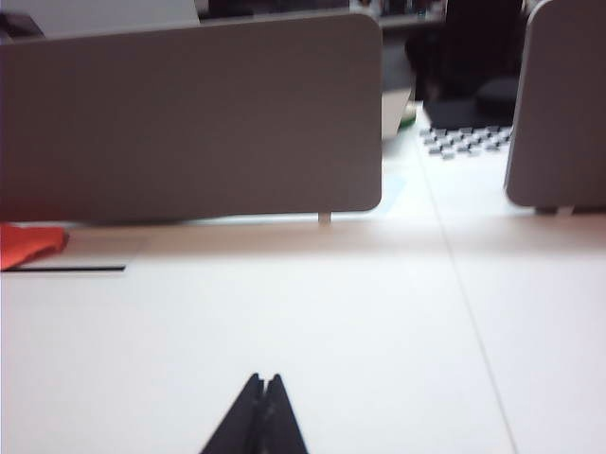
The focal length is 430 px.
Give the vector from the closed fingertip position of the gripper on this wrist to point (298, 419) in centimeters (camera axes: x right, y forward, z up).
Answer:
(-0.1, 34.3, -16.0)

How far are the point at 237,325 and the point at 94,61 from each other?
439 mm

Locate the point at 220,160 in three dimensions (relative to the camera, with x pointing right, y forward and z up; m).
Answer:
(-0.145, 0.707, 0.107)

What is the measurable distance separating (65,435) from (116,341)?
13.1 centimetres

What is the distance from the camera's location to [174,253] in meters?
0.729

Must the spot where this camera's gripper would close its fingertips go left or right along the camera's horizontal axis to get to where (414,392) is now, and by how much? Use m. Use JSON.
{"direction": "right", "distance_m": 0.120}

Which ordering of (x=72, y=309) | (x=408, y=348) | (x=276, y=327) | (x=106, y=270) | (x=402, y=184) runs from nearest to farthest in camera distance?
(x=408, y=348) → (x=276, y=327) → (x=72, y=309) → (x=106, y=270) → (x=402, y=184)

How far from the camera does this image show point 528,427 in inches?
16.16

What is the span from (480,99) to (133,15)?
3.433ft

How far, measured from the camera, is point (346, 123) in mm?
655

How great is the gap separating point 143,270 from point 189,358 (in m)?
0.225

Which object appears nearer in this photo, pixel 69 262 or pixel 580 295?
pixel 580 295

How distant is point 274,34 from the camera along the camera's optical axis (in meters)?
0.593

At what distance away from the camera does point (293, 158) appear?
69.3 centimetres

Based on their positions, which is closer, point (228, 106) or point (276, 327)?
point (276, 327)

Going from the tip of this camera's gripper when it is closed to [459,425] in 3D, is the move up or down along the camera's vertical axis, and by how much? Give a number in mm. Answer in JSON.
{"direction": "down", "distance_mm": 156}

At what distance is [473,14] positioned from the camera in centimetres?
250.8

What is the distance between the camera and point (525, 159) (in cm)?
67.0

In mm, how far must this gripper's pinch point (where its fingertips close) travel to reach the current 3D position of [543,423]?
422

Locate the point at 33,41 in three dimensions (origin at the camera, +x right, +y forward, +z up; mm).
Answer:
(-402, 630, 270)

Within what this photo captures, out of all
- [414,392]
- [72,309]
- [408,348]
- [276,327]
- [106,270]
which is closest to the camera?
[414,392]

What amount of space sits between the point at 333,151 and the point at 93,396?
46.2 cm

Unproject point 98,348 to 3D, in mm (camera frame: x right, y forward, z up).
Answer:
(-268, 551, -157)

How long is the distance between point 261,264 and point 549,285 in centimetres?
40.8

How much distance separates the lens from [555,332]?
1.662 feet

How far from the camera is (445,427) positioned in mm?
418
